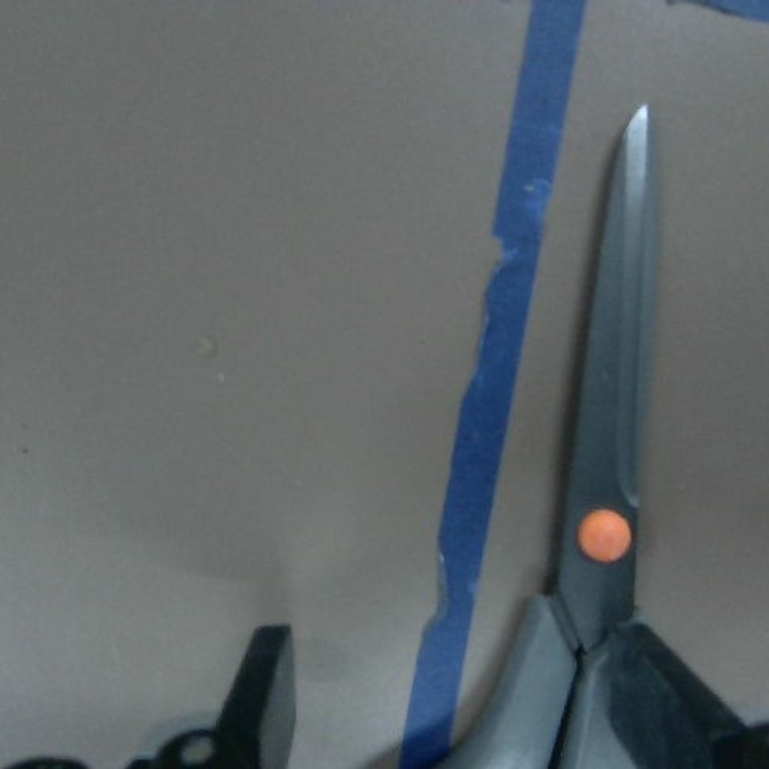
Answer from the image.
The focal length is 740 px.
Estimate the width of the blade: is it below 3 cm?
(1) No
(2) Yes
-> 2
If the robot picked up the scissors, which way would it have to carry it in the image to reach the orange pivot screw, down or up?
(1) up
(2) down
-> 1
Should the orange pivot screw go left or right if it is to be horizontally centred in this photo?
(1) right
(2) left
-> 2
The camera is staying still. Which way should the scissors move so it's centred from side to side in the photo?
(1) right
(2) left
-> 2
